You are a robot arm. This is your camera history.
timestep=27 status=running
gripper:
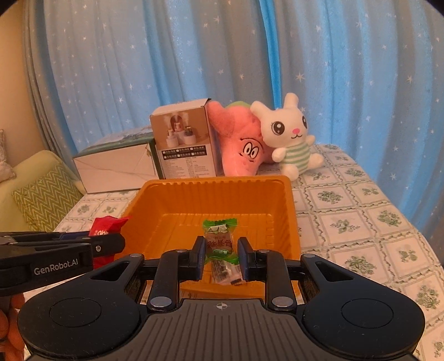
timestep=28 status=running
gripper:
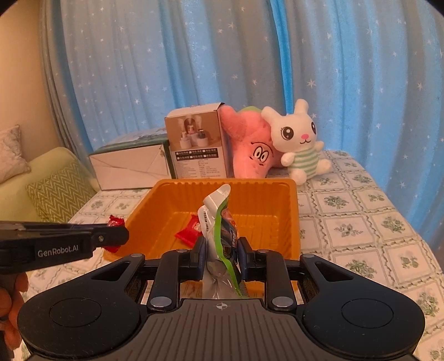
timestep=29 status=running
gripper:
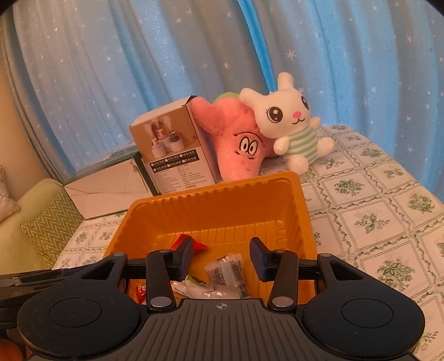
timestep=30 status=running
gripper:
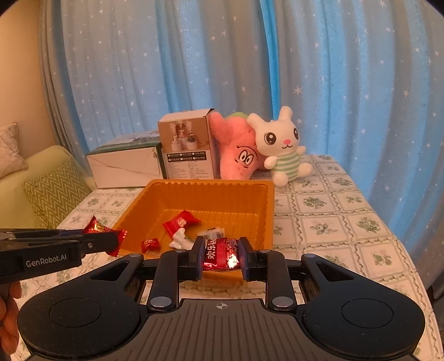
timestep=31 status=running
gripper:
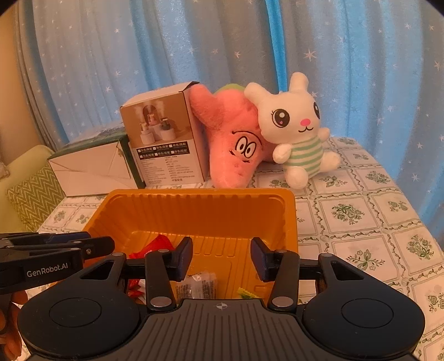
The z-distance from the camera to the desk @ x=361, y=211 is 270 mm.
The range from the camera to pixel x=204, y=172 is 408 mm.
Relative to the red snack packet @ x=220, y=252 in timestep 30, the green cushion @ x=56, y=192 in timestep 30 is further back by 821 mm.
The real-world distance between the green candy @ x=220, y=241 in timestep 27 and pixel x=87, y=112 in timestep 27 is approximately 1183 mm.
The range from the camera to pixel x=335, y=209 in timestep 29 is 279 mm.
